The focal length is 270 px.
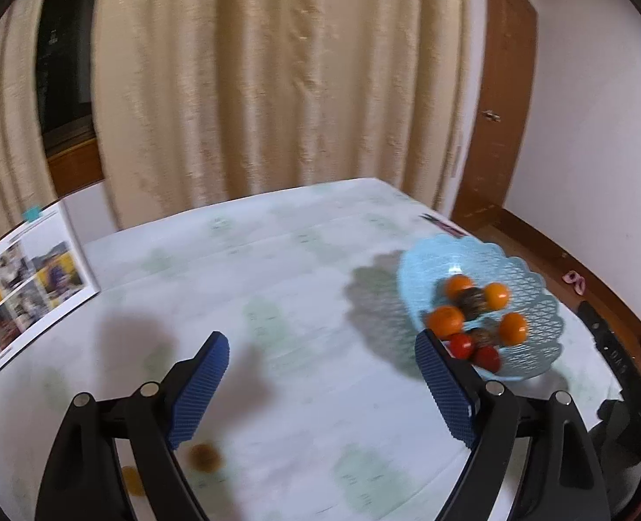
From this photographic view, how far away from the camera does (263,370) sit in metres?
0.227

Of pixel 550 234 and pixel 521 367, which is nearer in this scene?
pixel 521 367

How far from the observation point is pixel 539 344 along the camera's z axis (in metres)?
0.211

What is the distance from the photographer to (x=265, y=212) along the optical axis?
0.447 m

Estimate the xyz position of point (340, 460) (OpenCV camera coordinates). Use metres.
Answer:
(0.015, 0.154, 0.164)

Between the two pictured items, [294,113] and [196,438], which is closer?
[196,438]

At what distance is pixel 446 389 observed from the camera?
0.076m

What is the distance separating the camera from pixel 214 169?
2.116ft

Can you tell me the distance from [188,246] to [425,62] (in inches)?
36.01

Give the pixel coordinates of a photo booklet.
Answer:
[28,291]

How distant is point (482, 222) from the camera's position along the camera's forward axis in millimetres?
1944

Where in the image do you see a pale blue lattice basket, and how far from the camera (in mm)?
(539, 322), 235 mm

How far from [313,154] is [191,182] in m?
0.317

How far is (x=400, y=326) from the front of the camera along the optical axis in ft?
0.899

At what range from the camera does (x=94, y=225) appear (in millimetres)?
526

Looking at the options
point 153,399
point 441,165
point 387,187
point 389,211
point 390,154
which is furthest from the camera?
point 441,165

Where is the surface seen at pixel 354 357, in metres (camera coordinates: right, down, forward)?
(0.032, 0.092, 0.243)

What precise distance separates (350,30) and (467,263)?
706 millimetres

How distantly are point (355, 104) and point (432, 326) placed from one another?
70.1cm
